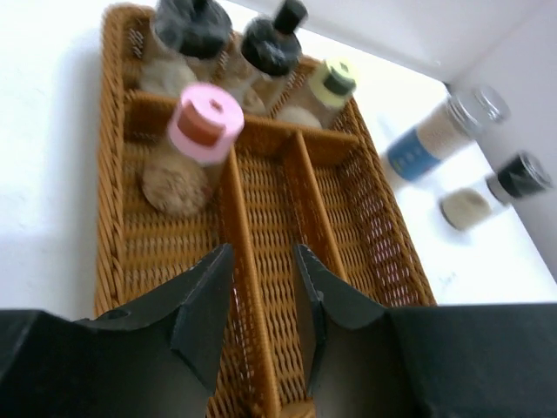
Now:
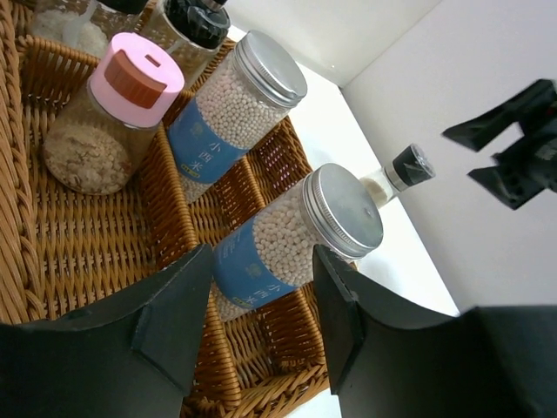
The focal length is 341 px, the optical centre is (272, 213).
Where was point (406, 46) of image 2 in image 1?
[535, 27]
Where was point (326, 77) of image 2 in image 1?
[430, 74]
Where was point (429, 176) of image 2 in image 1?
[541, 187]
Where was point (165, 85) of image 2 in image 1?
[224, 126]
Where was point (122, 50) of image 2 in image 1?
[189, 102]
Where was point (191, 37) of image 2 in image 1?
[263, 69]
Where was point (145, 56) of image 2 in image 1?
[210, 101]
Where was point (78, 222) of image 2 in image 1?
[164, 239]
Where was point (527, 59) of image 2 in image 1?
out of view
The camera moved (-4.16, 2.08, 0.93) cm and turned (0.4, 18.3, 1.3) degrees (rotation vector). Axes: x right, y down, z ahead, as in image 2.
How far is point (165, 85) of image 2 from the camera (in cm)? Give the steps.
In image 1: (224, 126)
Lens distortion: small
Without the rotation = (224, 126) rotated by (-0.4, -18.3, -1.3) degrees = (101, 122)
Shift in x = 101 - 165 = -64 px
Pixels from centre = 101 - 272 = -171 px
Depth = (focal length * move right - pixels from centre * move ahead) / shift = (341 * (-4.16) - (-171) * 0.93) / (-64) = (-1418.56 - (-159.03)) / (-64) = -1259.53 / (-64) = 19.7 cm
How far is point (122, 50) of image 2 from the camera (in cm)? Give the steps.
In image 1: (189, 102)
Lens distortion: small
Without the rotation = (189, 102) rotated by (-0.4, -18.3, -1.3) degrees = (56, 92)
Shift in x = 56 - 122 = -66 px
Pixels from centre = 56 - 272 = -216 px
Depth = (focal length * move right - pixels from centre * move ahead) / shift = (341 * (-4.16) - (-216) * 0.93) / (-66) = (-1418.56 - (-200.88)) / (-66) = -1217.68 / (-66) = 18.4 cm
